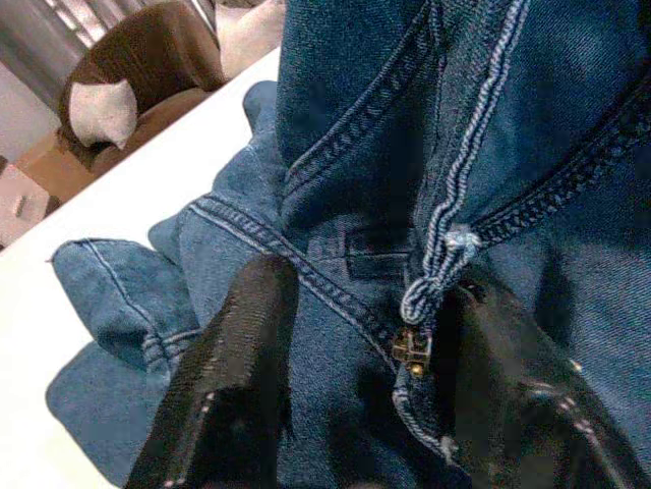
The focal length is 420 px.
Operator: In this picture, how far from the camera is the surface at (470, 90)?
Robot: 3.0 in.
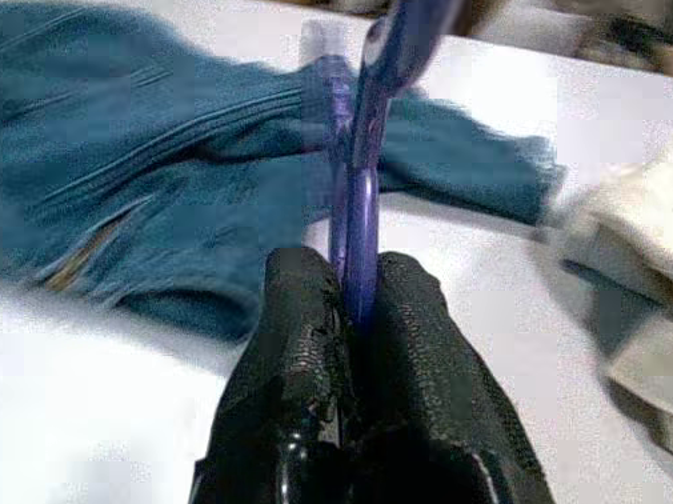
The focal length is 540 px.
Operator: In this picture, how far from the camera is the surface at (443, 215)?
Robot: 13.0 in.
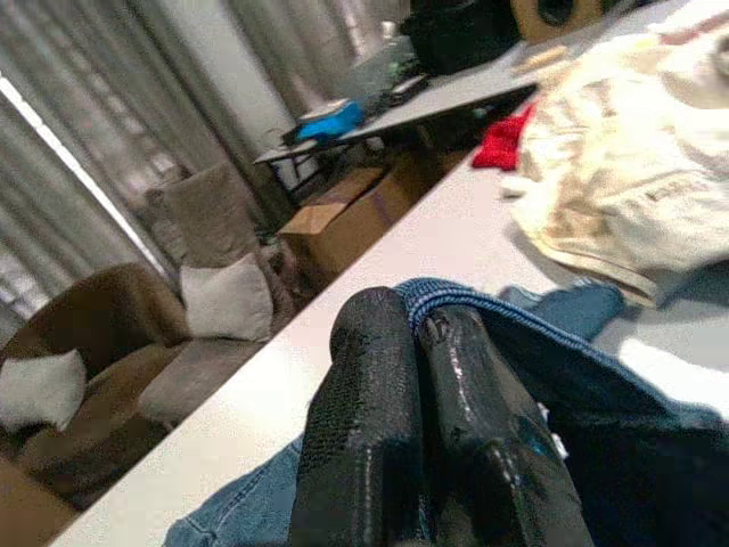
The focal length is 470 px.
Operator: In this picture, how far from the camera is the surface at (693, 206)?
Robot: 13.3 in.
